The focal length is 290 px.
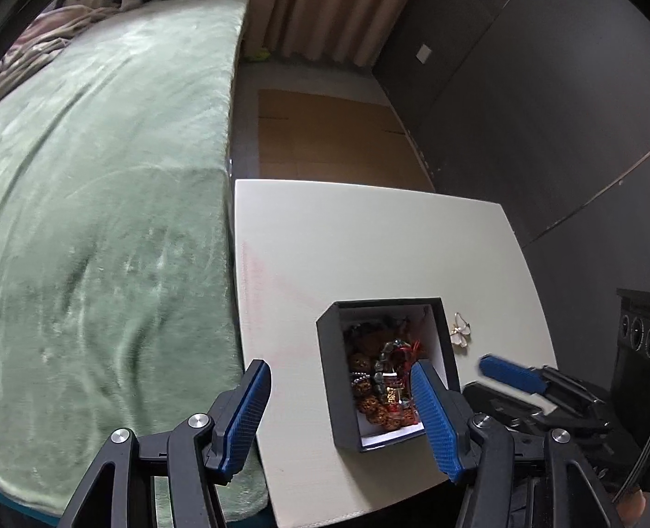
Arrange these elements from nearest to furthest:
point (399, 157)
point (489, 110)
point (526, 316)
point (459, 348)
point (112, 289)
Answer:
point (112, 289) < point (459, 348) < point (526, 316) < point (489, 110) < point (399, 157)

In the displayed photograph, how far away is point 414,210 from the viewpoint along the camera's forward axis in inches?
14.31

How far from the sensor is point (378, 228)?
0.331 metres

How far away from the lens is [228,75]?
430mm

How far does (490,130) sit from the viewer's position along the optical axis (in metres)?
0.780

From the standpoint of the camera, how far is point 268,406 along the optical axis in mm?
213

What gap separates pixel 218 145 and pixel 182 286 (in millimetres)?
202

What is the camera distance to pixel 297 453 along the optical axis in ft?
0.654

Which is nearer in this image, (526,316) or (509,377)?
(509,377)

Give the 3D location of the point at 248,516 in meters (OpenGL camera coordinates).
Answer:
(-0.068, -0.205, -0.160)

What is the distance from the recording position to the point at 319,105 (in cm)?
116.0

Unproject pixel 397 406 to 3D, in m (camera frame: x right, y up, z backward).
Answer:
(0.061, -0.121, -0.216)

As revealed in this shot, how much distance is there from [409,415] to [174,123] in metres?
0.459

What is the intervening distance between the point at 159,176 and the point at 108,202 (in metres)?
0.069

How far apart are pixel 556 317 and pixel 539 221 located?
27.9cm

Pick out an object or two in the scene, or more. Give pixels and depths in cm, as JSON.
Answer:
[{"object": "white table", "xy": [360, 247], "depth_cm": 31.1}, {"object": "black open box", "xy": [333, 376], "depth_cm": 21.2}, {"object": "pale butterfly brooch", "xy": [461, 331], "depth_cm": 29.9}, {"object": "green blanket", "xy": [96, 228], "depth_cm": 23.3}]

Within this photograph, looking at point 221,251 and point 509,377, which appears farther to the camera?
point 221,251

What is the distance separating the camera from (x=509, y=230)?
16.26 inches
